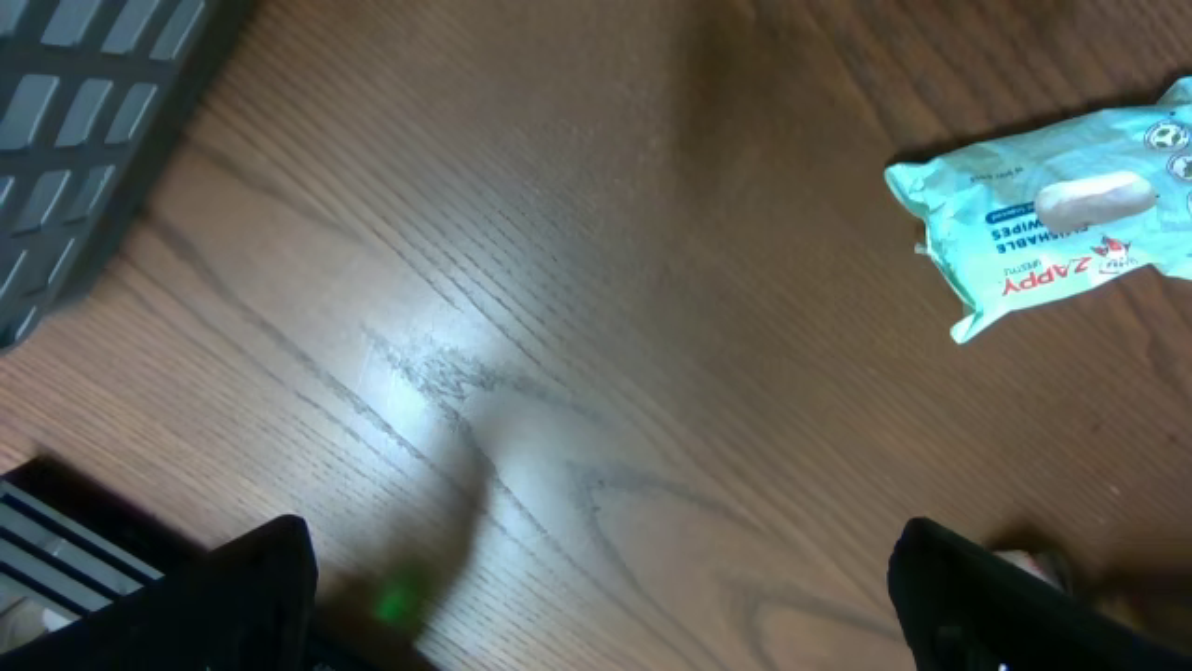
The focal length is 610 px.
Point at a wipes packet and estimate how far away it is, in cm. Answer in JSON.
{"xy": [1110, 157], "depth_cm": 23.9}
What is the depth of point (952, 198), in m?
0.25
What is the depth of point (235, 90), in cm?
26.5
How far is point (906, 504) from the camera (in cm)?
31.4
